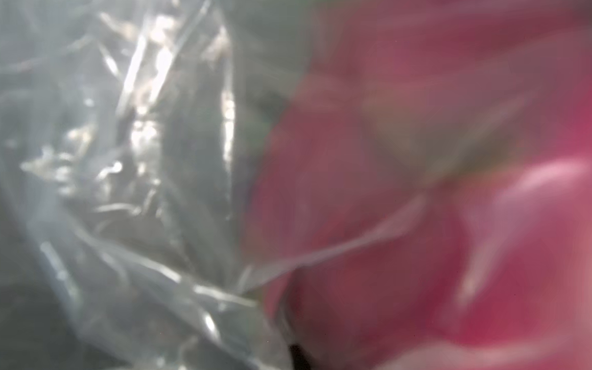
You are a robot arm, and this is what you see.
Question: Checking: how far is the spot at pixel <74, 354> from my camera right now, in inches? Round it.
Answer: 3 in

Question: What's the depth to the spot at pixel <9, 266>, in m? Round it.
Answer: 0.06 m

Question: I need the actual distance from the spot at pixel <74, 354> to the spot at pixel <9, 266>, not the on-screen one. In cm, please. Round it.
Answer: 2 cm

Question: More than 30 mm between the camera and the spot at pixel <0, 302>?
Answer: yep

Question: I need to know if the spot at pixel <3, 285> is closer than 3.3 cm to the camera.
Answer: nope

